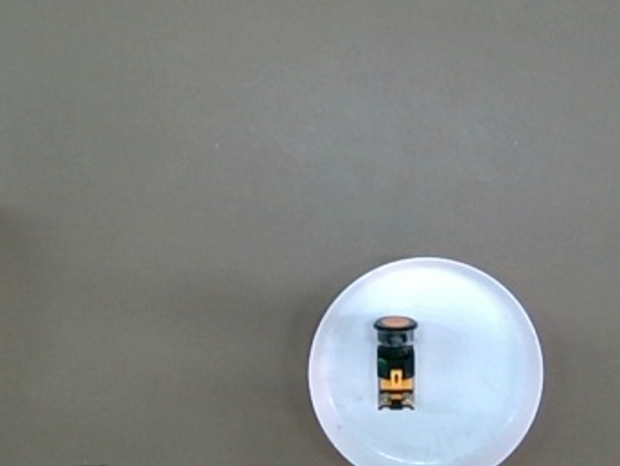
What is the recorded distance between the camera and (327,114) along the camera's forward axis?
22.13 inches

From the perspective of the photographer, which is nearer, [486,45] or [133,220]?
[486,45]

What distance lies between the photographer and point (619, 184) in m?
0.538

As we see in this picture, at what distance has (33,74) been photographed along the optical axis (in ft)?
1.928

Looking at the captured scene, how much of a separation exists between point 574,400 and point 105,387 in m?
0.386

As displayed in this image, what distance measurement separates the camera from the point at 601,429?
54.7 centimetres

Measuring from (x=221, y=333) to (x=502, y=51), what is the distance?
1.056 ft

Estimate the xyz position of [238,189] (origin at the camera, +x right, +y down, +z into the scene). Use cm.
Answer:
(-5.7, -3.5, 57.3)

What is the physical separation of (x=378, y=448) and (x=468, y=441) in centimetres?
7.3

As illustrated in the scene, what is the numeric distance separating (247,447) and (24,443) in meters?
0.189

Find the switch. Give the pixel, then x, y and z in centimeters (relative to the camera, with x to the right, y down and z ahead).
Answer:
[398,358], at (6.7, 9.6, 52.6)

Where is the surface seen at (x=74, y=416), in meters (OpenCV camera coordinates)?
(-0.195, 0.153, 0.595)

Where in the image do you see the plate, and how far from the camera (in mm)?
[480, 416], 554 mm

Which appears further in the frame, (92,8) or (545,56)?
(92,8)

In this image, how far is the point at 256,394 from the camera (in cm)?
57.8

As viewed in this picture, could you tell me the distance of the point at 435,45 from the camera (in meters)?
0.551

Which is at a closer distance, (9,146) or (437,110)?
(437,110)

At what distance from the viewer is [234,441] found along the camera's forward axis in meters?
0.581

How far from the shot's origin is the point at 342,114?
1.840 feet
